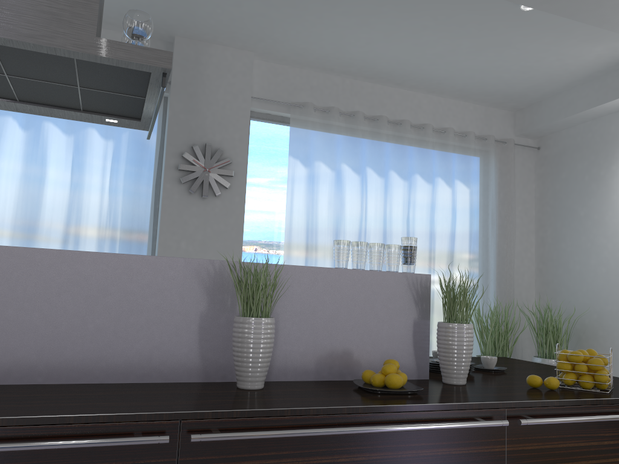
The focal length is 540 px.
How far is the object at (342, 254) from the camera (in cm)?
224.7
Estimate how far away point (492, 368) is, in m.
2.656
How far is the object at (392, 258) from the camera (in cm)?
233.1
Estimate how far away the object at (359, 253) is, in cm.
227.5
